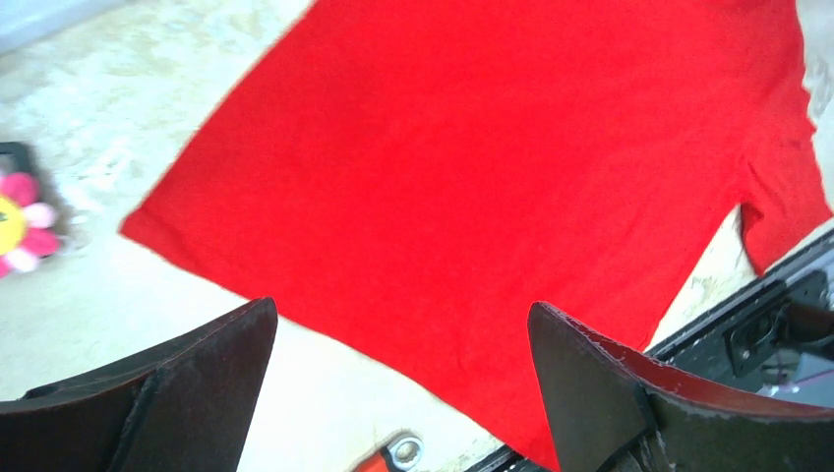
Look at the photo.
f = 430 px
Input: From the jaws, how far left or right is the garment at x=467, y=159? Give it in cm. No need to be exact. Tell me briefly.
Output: Around 5 centimeters right.
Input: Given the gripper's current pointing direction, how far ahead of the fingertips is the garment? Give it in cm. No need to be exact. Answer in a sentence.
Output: It's 21 centimeters.
